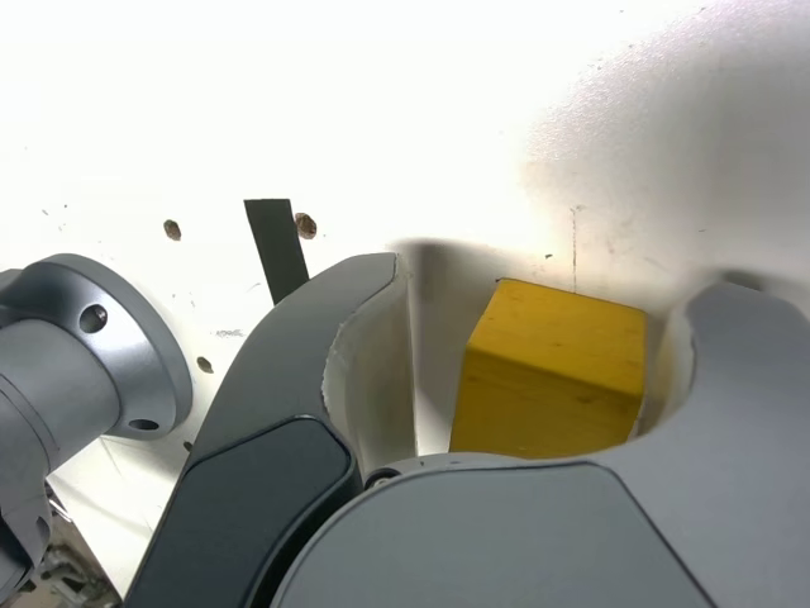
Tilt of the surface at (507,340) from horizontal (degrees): 89 degrees
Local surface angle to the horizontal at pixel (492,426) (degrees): 3 degrees
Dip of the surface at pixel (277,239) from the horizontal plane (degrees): 0 degrees
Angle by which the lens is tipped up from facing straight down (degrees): 37 degrees
